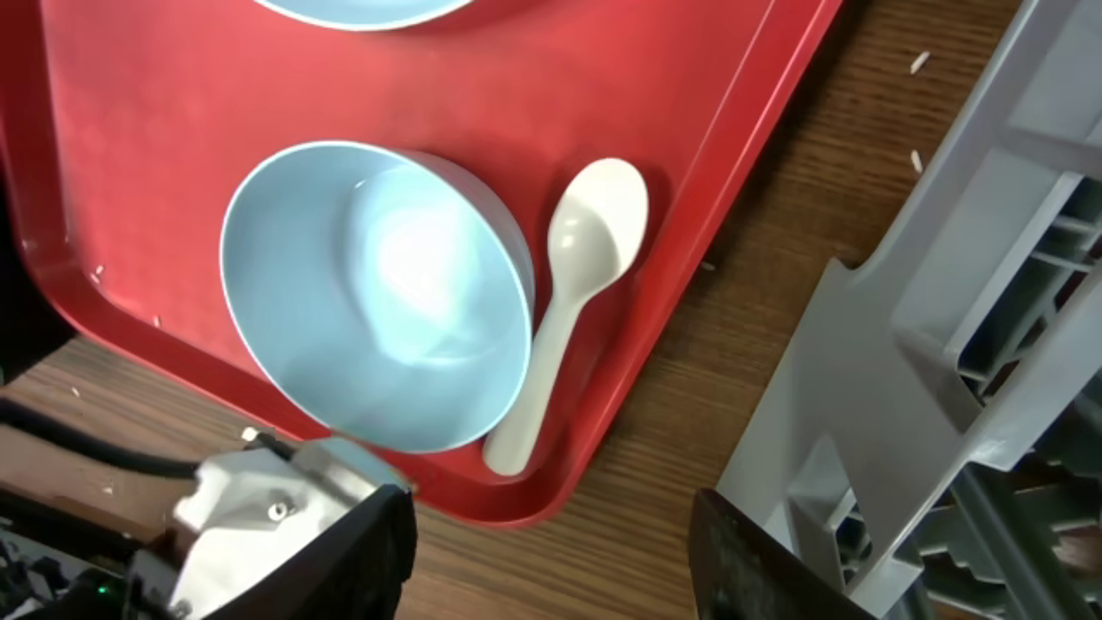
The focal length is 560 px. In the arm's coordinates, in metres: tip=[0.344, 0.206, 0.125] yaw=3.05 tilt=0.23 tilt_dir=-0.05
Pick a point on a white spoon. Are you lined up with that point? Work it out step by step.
White spoon: pixel (598, 221)
Going straight down, the gripper lands at: (624, 268)
Offset right in the picture ≈ -0.010 m
Offset up in the picture ≈ 0.016 m
Picture right, in the arm's axes = (cos(yaw), sin(yaw)) = (cos(3.05), sin(3.05)) = (-0.996, 0.091)
Picture up, in the arm's axes = (-sin(yaw), cos(yaw)) = (-0.091, -0.996)
Move = offset right × picture right + offset up × picture up = -0.010 × (-0.996, 0.091) + 0.016 × (-0.091, -0.996) = (0.009, -0.017) m
New position = tip + move = (0.344, 0.206) + (0.009, -0.017) = (0.353, 0.189) m
Length of the move = √(0.009² + (-0.017)²) = 0.019 m
Lined up (within 0.02 m)? 0.019 < 0.02, so yes
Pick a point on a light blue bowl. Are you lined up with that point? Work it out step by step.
Light blue bowl: pixel (381, 281)
Going straight down, the gripper lands at: (624, 268)
Offset right in the picture ≈ -0.103 m
Offset up in the picture ≈ -0.018 m
Picture right, in the arm's axes = (cos(yaw), sin(yaw)) = (cos(3.05), sin(3.05)) = (-0.996, 0.091)
Picture up, in the arm's axes = (-sin(yaw), cos(yaw)) = (-0.091, -0.996)
Move = offset right × picture right + offset up × picture up = -0.103 × (-0.996, 0.091) + (-0.018) × (-0.091, -0.996) = (0.104, 0.009) m
New position = tip + move = (0.344, 0.206) + (0.104, 0.009) = (0.448, 0.215) m
Length of the move = √(0.104² + 0.009²) = 0.104 m
Lined up (within 0.02 m)? 0.104 ≥ 0.02, so no
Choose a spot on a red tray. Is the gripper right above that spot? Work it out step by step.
Red tray: pixel (159, 92)
Going straight down, the gripper lands at: (624, 268)
Offset right in the picture ≈ -0.198 m
Offset up in the picture ≈ 0.055 m
Picture right, in the arm's axes = (cos(yaw), sin(yaw)) = (cos(3.05), sin(3.05)) = (-0.996, 0.091)
Picture up, in the arm's axes = (-sin(yaw), cos(yaw)) = (-0.091, -0.996)
Move = offset right × picture right + offset up × picture up = -0.198 × (-0.996, 0.091) + 0.055 × (-0.091, -0.996) = (0.192, -0.073) m
New position = tip + move = (0.344, 0.206) + (0.192, -0.073) = (0.536, 0.133) m
Length of the move = √(0.192² + (-0.073)²) = 0.205 m
Lined up (within 0.02 m)? 0.205 ≥ 0.02, so no
